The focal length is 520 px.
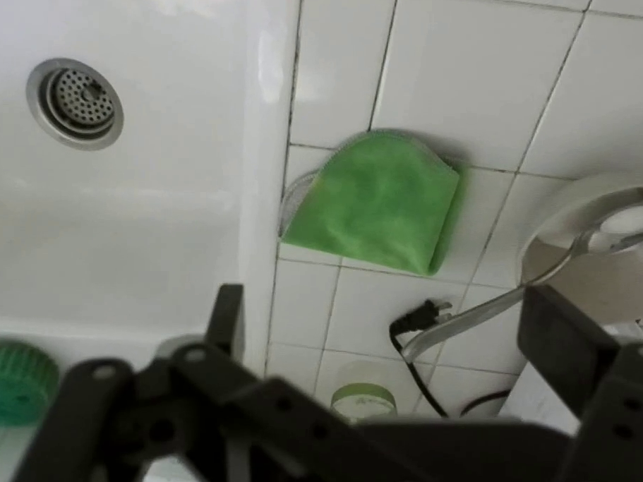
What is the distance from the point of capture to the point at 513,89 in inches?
13.70

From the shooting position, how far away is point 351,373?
530 millimetres

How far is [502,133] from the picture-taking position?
366mm

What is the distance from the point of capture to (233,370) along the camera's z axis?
0.108 metres

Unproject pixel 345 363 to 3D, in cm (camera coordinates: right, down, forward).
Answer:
(2.3, 12.3, 52.3)

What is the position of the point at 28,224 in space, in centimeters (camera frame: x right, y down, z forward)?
(-36.7, -2.1, 62.5)

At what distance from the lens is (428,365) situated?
517 millimetres

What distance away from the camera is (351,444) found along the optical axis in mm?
80

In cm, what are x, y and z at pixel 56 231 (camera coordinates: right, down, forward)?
(-33.0, -1.2, 62.5)

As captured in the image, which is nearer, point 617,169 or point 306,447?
point 306,447

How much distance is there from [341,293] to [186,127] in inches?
10.65

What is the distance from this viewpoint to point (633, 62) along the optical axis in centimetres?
33.5

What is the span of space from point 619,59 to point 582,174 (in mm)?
82

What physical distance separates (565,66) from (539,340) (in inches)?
9.79

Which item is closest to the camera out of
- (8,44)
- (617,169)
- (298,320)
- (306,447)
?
(306,447)

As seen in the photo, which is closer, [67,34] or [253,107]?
[253,107]

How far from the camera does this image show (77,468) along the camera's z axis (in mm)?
79

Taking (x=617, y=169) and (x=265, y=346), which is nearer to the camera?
(x=617, y=169)

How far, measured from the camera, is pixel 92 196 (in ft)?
2.084

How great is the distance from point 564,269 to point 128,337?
407mm

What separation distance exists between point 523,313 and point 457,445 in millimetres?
83

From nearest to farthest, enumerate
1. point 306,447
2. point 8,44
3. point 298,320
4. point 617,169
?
point 306,447
point 617,169
point 298,320
point 8,44

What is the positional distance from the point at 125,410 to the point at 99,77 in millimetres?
535
